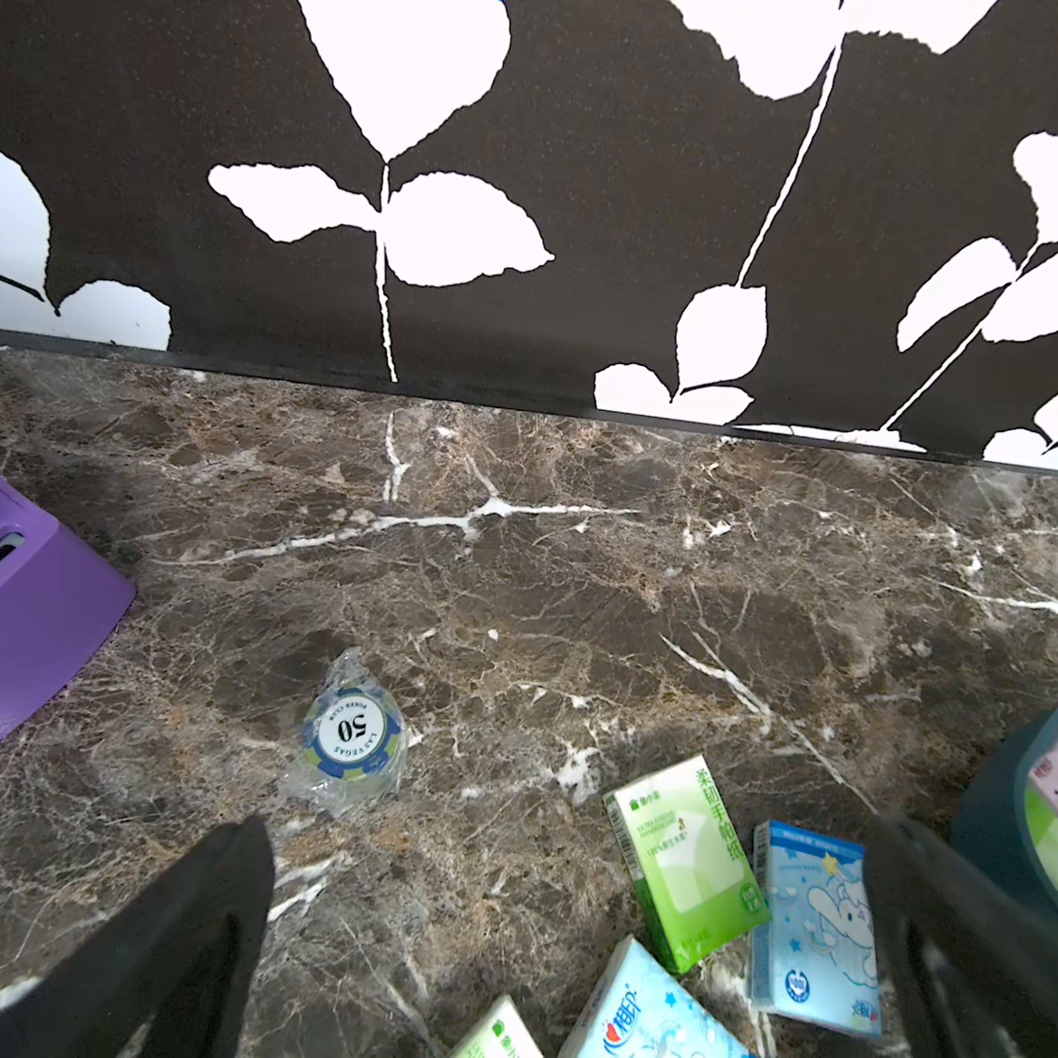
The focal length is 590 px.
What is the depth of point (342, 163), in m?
0.340
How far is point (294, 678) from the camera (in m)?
0.308
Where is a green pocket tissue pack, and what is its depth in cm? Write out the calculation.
Position in the image: (702, 901)
Edge pixels: (636, 887), (738, 843)
Size in the image = sqrt((738 - 636)^2 + (887 - 843)^2) = 111 px
Physical size: about 5.4 cm
Depth = focal length * physical size / size in the image = 590 * 5.4 / 111 = 28.7 cm
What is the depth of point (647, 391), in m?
0.493
